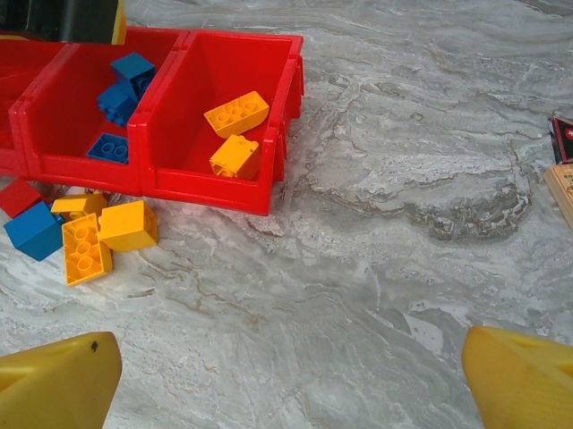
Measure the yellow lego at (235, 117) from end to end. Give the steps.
Real size ≈ 6.3 cm
Endpoints: (213, 128), (266, 103)
Apparent size = √((266 − 213)² + (128 − 103)²) = 59 px
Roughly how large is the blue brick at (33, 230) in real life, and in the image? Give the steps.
Real size ≈ 4.5 cm
Endpoints: (22, 213), (49, 254)
Apparent size = √((49 − 22)² + (254 − 213)²) = 49 px
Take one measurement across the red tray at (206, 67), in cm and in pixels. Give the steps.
Real size ≈ 25.5 cm
Endpoints: (11, 109), (288, 126)
Apparent size = √((288 − 11)² + (126 − 109)²) = 278 px
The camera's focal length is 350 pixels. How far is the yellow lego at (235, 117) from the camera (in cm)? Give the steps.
Depth = focal length × real size ÷ apparent size = 350 × 6.3 ÷ 59 = 37.4 cm
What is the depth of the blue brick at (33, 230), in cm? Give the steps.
Depth = focal length × real size ÷ apparent size = 350 × 4.5 ÷ 49 = 32.1 cm
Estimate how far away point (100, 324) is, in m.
0.291
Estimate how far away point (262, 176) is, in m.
0.291
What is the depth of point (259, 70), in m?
0.375
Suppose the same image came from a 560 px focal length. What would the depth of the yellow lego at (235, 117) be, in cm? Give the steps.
Depth = focal length × real size ÷ apparent size = 560 × 6.3 ÷ 59 = 59.8 cm
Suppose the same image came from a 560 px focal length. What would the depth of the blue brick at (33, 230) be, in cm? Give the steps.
Depth = focal length × real size ÷ apparent size = 560 × 4.5 ÷ 49 = 51.4 cm
